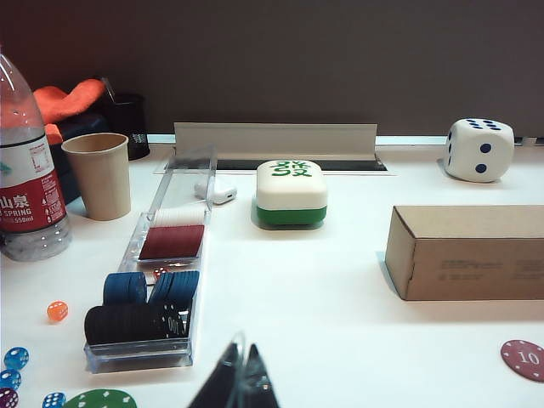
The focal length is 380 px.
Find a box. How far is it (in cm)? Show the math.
Pixel: (467, 251)
Edges: (464, 206), (464, 300)
Apparent span = 300 - 206 = 94 px
True span ≈ 9.1 cm
Depth = focal length · true span / apparent span = 380 · 9.1 / 94 = 36.8 cm
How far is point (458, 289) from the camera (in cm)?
35.5
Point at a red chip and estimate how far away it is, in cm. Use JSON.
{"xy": [524, 359], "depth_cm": 29.8}
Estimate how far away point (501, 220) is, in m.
0.361
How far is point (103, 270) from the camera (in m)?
0.398
